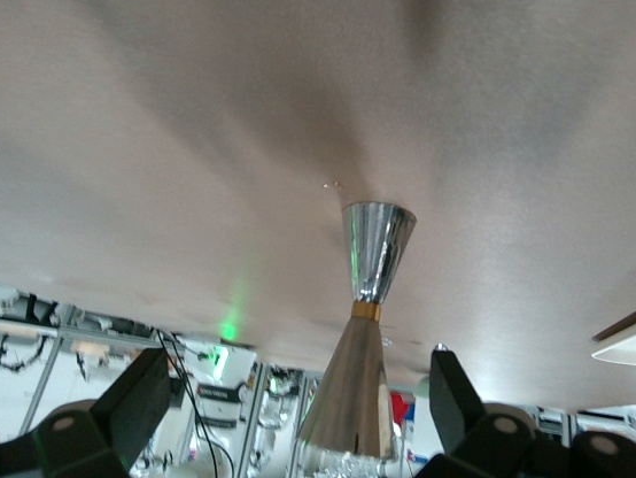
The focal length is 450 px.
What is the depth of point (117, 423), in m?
0.12
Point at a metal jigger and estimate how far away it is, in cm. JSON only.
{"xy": [350, 414], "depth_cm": 18.5}
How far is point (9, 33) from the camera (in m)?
0.15
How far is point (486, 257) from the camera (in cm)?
27.6
